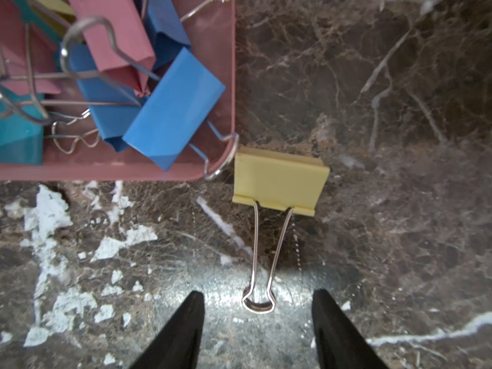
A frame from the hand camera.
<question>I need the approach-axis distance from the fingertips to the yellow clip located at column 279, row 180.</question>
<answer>1.6 in.</answer>
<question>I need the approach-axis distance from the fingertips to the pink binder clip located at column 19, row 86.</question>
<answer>2.5 in.</answer>
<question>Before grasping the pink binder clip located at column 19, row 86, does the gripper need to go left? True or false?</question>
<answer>True.</answer>
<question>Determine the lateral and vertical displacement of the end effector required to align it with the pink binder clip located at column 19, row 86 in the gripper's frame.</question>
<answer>5.3 in left, 3.2 in up.</answer>
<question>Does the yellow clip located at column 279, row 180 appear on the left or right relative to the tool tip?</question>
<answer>Right.</answer>
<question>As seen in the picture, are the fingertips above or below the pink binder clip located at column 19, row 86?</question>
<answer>Below.</answer>
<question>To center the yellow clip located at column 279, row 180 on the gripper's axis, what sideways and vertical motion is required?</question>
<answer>0.5 in right, 1.5 in up.</answer>
